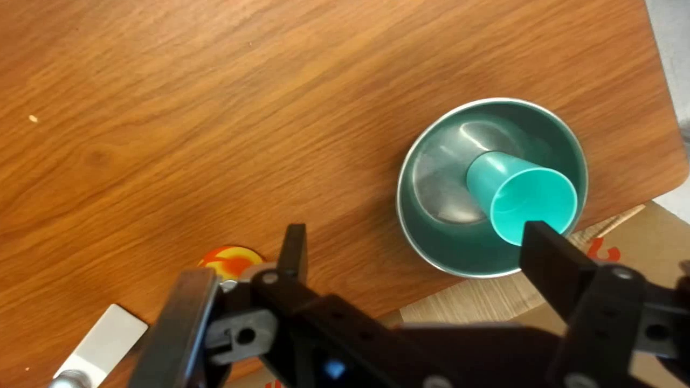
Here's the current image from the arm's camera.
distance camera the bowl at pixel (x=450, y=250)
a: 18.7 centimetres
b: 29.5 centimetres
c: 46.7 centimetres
b
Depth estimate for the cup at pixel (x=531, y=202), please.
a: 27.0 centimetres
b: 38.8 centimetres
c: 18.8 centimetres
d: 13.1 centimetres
a
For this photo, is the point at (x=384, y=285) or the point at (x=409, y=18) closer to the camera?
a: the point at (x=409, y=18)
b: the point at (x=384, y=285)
a
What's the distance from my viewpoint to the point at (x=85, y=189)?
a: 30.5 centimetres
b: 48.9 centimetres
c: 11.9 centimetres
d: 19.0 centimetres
a
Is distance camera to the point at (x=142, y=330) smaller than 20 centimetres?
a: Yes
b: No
b
